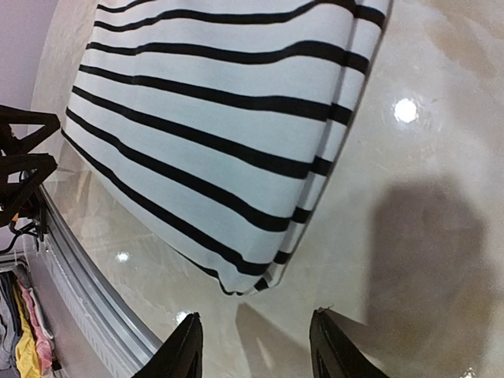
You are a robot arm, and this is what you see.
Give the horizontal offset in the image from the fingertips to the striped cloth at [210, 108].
Left 2cm.
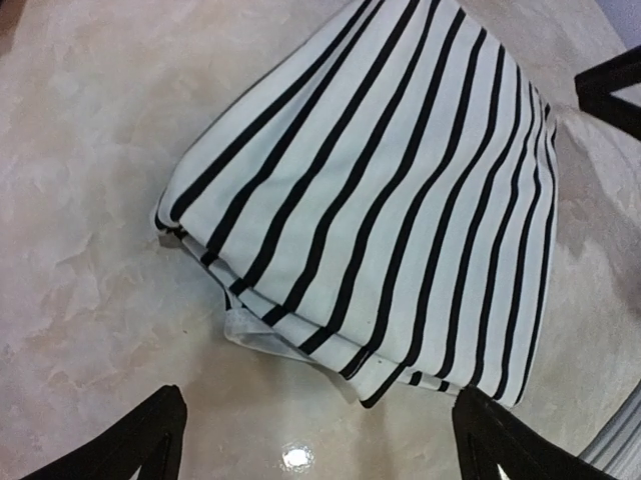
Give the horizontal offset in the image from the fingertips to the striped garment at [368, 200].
Right 2cm.
